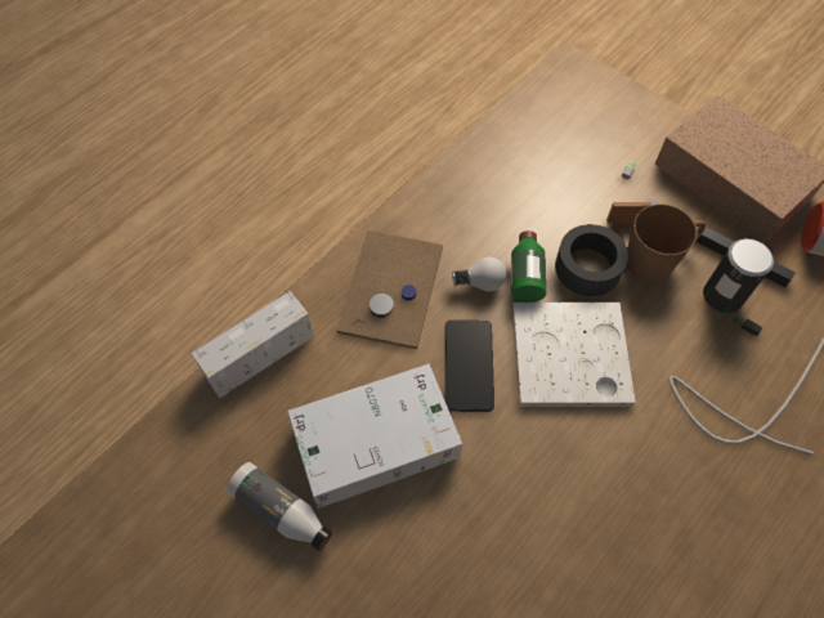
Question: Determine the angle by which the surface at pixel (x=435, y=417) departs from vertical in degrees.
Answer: 90 deg

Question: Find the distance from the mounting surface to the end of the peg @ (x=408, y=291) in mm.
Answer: 10mm

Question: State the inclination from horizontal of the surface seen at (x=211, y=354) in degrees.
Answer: 0 deg

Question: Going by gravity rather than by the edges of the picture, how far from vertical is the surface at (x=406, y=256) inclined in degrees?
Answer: 90 deg

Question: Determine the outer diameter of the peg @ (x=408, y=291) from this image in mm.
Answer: 24mm

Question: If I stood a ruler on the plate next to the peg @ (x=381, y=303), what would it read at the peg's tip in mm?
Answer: 13mm

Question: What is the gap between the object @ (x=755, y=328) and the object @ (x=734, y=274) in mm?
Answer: 8mm

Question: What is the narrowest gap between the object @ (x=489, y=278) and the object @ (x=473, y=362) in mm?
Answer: 49mm

